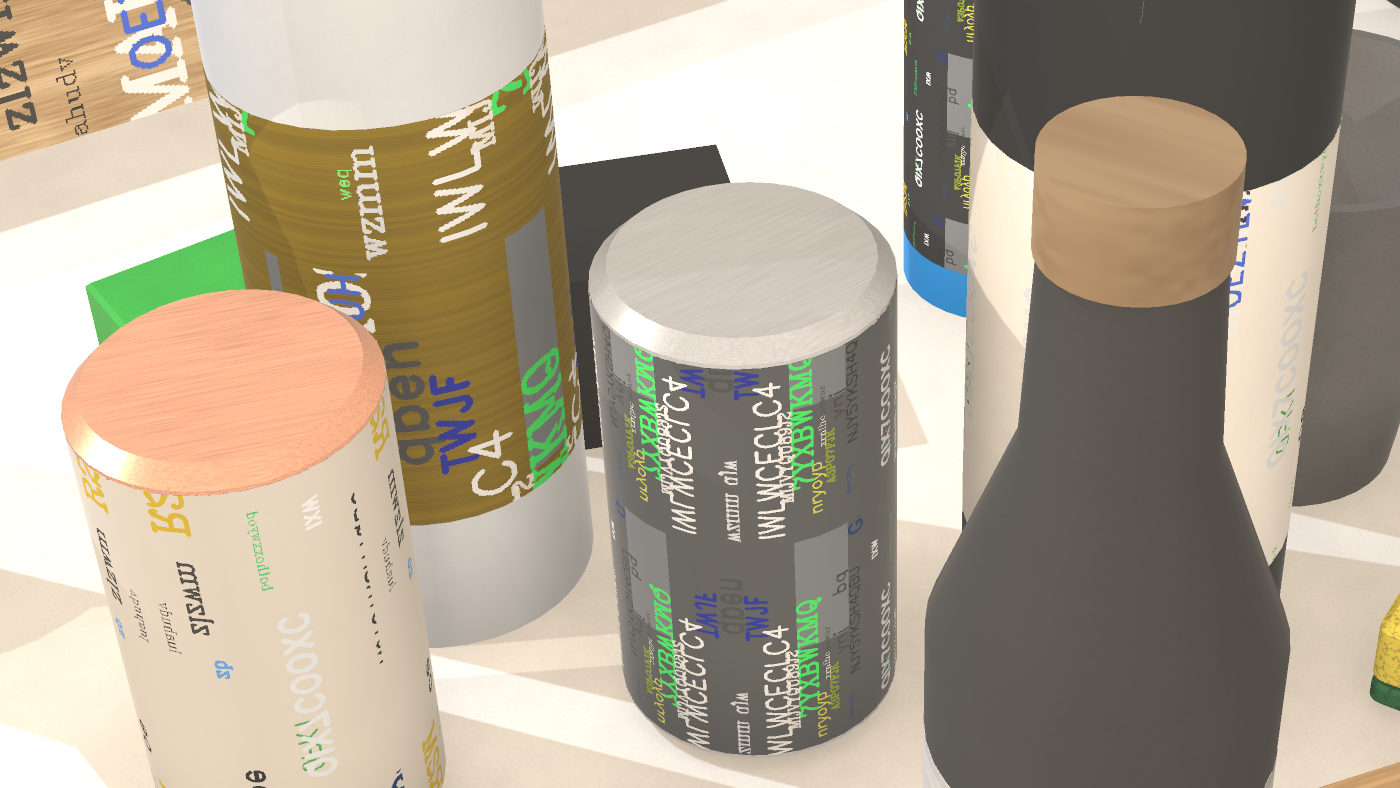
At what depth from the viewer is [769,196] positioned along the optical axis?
0.55m

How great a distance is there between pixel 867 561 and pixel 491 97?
5.18 inches

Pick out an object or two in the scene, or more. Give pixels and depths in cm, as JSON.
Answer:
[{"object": "can", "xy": [257, 545], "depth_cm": 49.9}]

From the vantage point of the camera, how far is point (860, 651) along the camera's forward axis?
1.886 ft

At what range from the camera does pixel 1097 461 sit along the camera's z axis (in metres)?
0.38

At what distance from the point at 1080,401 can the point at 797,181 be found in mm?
413

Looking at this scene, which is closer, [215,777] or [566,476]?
[215,777]

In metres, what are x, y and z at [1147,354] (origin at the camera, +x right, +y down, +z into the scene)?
(0.065, -0.006, 0.366)

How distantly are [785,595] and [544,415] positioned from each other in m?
0.08

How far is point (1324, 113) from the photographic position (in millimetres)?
500

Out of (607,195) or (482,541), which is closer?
(482,541)

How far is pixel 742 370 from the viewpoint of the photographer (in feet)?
1.68

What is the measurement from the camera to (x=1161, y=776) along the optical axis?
1.307ft

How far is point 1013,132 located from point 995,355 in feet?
0.19

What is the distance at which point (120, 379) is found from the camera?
0.51 metres

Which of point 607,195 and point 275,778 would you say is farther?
point 607,195

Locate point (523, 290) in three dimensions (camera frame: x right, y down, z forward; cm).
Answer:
(-4.0, -2.4, 57.3)

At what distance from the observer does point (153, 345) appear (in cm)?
52.1
